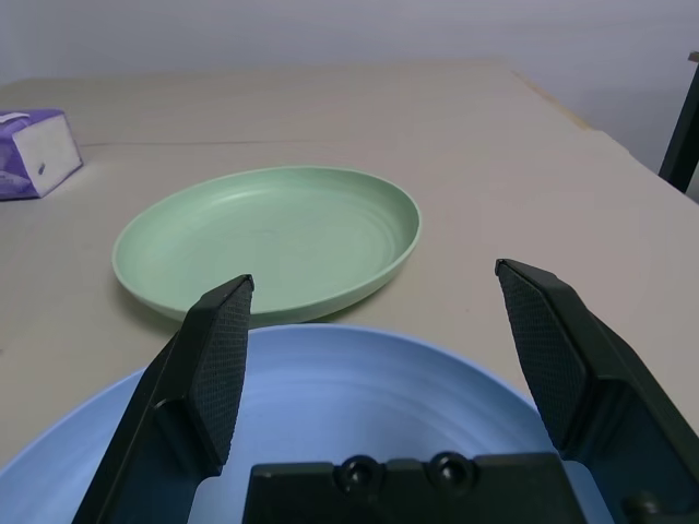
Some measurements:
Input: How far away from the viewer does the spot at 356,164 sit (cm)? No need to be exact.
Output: 44 cm or so.
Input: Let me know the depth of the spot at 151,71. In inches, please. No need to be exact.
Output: Depth: 43 in.
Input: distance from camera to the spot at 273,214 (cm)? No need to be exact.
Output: That's 33 cm.
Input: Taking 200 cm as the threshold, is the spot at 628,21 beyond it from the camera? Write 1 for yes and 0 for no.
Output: 0
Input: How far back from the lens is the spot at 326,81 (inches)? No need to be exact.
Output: 32 in from the camera.
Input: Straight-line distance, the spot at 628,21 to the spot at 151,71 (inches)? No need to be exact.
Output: It comes to 47 in.
